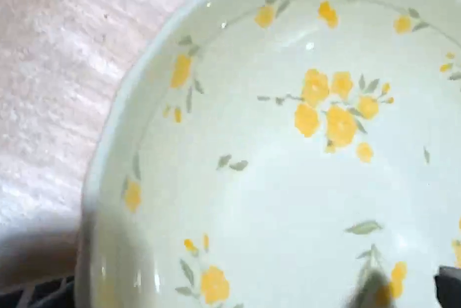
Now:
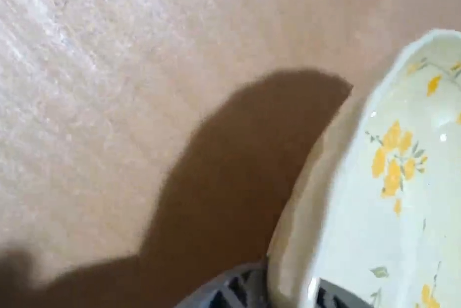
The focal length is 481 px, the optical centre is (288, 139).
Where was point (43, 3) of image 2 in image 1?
[84, 44]
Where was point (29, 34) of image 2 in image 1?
[81, 75]
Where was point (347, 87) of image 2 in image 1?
hidden
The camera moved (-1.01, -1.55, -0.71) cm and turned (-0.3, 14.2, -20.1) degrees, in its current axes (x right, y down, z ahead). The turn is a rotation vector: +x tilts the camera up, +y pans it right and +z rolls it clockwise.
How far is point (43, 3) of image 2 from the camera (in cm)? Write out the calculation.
Match in image 1: (84, 44)
Lens distortion: too large to triangulate
Depth ≈ 12.6 cm
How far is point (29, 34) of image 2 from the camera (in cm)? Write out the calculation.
Match in image 1: (81, 75)
Lens distortion: too large to triangulate
Depth ≈ 12.3 cm
